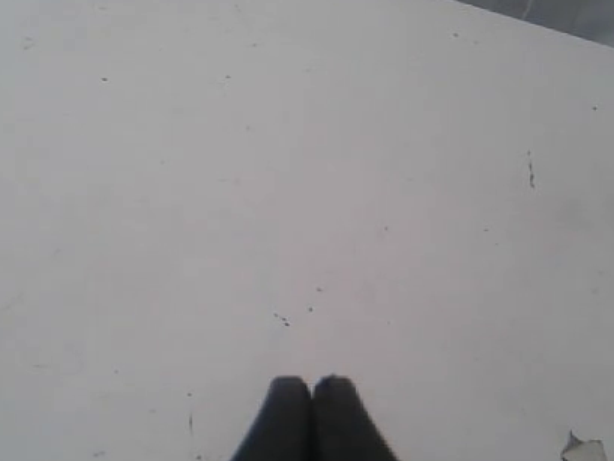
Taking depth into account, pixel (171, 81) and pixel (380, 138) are 0.134m apart.
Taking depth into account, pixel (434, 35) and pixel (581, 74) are 0.123m apart.
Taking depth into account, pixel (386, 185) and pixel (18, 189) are 0.197m apart.
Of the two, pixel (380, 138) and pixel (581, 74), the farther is pixel (581, 74).
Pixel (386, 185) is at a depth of 0.424m.
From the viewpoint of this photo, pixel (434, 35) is 0.597m away.
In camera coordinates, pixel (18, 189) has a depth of 0.350m.
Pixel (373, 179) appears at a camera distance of 0.425m.
